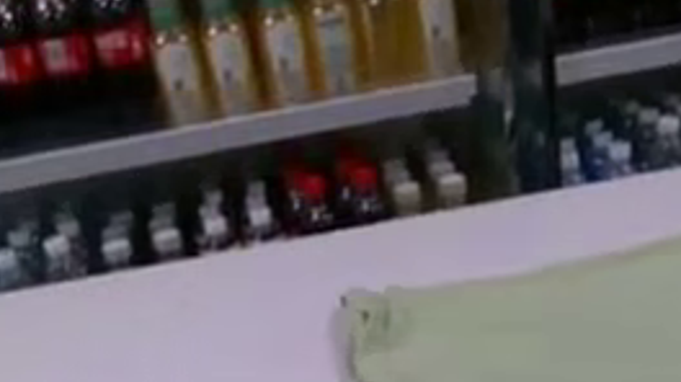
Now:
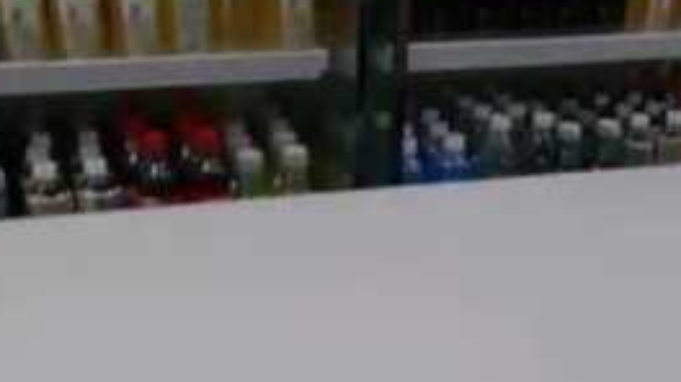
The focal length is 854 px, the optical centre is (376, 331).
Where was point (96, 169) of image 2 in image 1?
[262, 218]
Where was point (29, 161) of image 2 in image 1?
[202, 218]
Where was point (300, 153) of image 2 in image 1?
[457, 181]
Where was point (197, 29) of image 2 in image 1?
[344, 72]
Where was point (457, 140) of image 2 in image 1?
[623, 149]
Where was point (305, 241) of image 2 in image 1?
[402, 264]
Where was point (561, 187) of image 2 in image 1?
out of view
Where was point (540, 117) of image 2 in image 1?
out of view
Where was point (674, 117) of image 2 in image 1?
out of view
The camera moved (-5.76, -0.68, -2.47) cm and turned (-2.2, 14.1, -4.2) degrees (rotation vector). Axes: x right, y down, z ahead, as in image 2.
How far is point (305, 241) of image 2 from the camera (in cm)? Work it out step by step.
Match in image 1: (402, 264)
Lens distortion: small
With the camera's turn undone = (402, 264) rotated by (2.2, -14.1, 4.2) degrees = (195, 223)
Parallax in x = 195 - 305 = -110 px
Pixels from centre = 195 - 376 = -181 px
Depth = (focal length * move right - pixels from centre * move ahead) / parallax = (854 * (-5.76) - (-181) * (-2.47)) / (-110) = (-4919.04 - 447.07) / (-110) = -5366.11 / (-110) = 48.8 cm
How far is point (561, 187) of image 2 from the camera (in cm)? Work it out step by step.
Match in image 1: out of view, so can't triangulate
Depth: about 58.3 cm
